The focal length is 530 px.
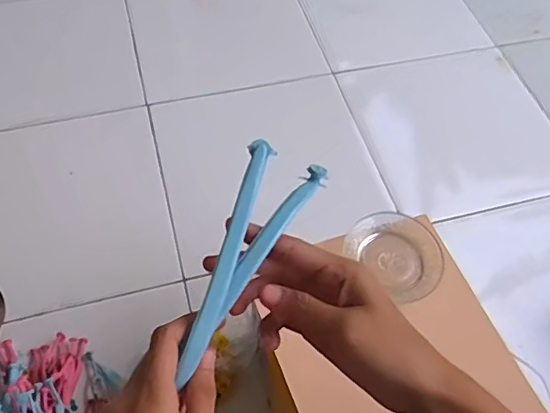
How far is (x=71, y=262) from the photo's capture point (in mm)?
940

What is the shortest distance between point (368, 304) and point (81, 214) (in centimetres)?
78.0

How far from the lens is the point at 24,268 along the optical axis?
0.909 meters

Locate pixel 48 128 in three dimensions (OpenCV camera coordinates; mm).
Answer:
(-406, -140, 953)

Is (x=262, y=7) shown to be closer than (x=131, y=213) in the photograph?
No

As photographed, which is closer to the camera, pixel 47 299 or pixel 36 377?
pixel 36 377

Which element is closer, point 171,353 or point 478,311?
point 171,353

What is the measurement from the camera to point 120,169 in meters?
0.985

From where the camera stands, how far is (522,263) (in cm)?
116.3

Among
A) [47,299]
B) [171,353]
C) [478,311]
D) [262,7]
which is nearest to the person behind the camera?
[171,353]

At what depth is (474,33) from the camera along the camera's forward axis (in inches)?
46.55

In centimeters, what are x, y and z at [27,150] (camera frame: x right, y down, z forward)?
(-43.9, -9.9, 94.2)

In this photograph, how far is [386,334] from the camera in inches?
11.39

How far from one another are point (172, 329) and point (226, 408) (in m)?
0.495

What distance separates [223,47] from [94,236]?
0.509 metres

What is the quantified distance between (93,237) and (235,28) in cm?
54.8

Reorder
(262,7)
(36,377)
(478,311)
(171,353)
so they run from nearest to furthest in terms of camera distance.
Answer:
(171,353)
(478,311)
(36,377)
(262,7)

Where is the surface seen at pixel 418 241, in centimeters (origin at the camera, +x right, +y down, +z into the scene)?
(16.7, 4.1, 61.9)

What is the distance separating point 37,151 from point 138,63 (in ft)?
1.120

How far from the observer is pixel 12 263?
90.4 centimetres

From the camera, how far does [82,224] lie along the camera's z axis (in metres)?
0.961

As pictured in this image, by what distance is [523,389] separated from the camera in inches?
21.51

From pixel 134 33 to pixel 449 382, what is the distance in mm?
1081
